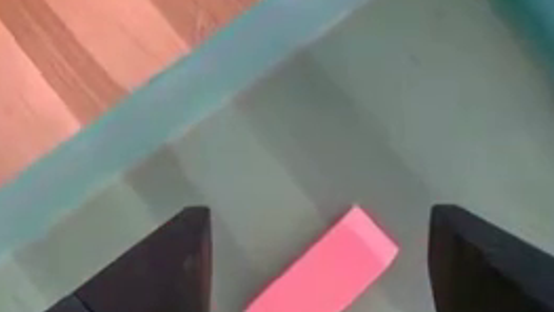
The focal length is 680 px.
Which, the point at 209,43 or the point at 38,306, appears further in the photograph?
the point at 38,306

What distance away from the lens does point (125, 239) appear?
0.746ft

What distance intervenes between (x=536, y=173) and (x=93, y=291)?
7.55 inches

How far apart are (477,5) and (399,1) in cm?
2.7

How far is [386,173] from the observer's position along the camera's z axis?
232mm

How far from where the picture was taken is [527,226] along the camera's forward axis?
23.3 cm

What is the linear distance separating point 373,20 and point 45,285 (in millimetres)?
141

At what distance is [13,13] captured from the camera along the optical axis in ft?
0.75

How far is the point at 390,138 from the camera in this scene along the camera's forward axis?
23.2 centimetres

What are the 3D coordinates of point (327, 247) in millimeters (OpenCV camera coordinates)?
(16, 29, 224)

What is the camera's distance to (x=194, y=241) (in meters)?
0.09

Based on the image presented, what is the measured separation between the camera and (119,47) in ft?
0.75

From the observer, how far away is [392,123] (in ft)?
0.76

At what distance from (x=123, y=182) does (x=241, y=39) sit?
0.270 feet

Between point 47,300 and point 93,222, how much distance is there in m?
0.03

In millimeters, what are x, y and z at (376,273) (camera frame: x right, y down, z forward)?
(32, 38, 225)

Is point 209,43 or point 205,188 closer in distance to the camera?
point 209,43

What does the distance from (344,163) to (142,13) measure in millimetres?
85

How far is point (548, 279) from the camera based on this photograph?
0.263 feet

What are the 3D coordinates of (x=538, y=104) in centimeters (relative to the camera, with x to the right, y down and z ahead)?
(8.9, -1.8, 23.4)
